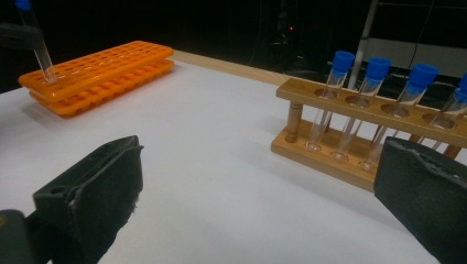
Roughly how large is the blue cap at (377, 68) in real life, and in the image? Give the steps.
Real size ≈ 2.0 cm
Opposite edges: (374, 80), (381, 57)
Size in the image = sqrt((381 - 374)^2 + (80 - 57)^2) = 24 px
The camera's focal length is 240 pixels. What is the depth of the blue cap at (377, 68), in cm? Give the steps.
Depth = focal length * real size / size in the image = 240 * 2.0 / 24 = 20.0 cm
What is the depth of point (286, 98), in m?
0.243
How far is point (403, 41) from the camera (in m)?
1.389
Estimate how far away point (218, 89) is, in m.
0.436
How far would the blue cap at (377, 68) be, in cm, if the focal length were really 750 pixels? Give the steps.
Depth = focal length * real size / size in the image = 750 * 2.0 / 24 = 62.5 cm
